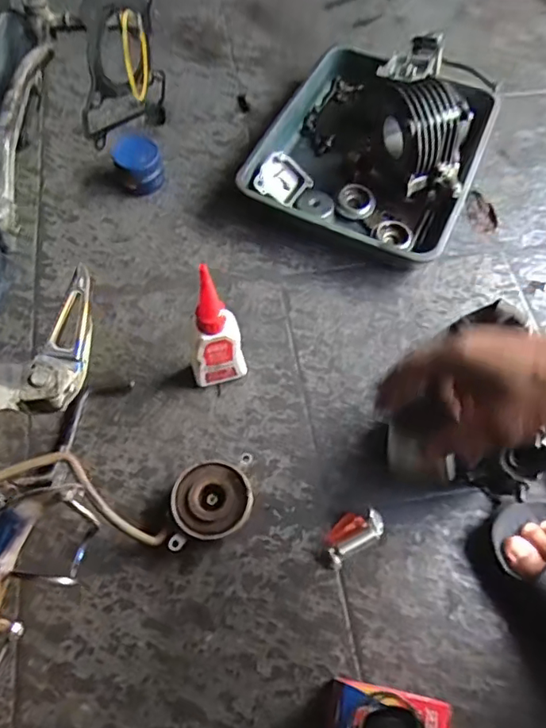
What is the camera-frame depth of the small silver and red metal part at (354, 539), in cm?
52.2
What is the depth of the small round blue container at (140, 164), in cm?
73.9
